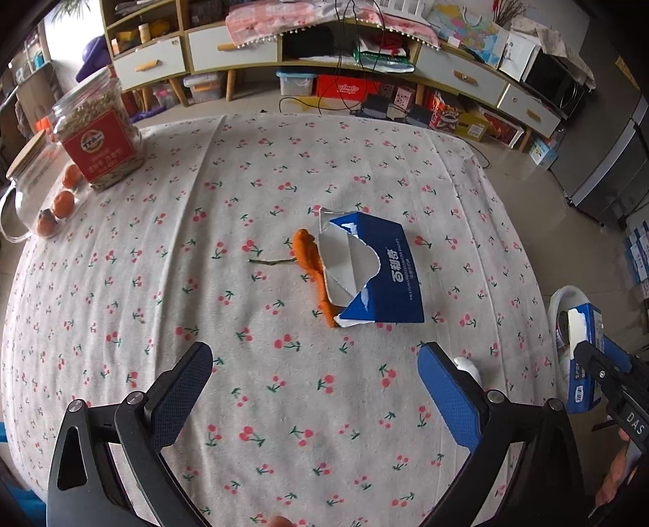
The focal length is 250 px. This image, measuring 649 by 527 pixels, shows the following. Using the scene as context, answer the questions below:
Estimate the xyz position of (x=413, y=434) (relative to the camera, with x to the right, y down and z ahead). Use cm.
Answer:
(7.3, 12.1, 14.8)

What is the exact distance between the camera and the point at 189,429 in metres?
0.137

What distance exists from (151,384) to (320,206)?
0.698 ft

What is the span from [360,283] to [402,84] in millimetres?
1193

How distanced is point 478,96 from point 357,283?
1.266 m

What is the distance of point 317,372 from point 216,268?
11.5cm

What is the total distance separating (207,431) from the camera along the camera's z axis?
139mm

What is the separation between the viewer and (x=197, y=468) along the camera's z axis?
124 mm

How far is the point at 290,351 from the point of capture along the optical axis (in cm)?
17.2

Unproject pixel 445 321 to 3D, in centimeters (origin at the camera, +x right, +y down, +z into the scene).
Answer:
(10.9, 4.1, 19.0)

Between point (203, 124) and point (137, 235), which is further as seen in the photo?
point (203, 124)

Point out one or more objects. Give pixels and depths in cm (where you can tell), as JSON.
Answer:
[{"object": "thin twig", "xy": [272, 262], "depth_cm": 20.0}, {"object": "torn blue carton", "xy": [365, 272], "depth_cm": 16.6}, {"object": "bin", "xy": [562, 300]}, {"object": "glass jar", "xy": [24, 183]}, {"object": "red-labelled jar", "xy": [99, 134]}]

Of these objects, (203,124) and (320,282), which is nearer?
(320,282)

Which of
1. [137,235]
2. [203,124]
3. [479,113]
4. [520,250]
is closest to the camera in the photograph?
[137,235]

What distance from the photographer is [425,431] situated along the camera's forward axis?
0.149 metres

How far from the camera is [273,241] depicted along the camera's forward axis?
8.26 inches

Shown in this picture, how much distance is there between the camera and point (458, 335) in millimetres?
185

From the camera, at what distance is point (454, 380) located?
7.4cm
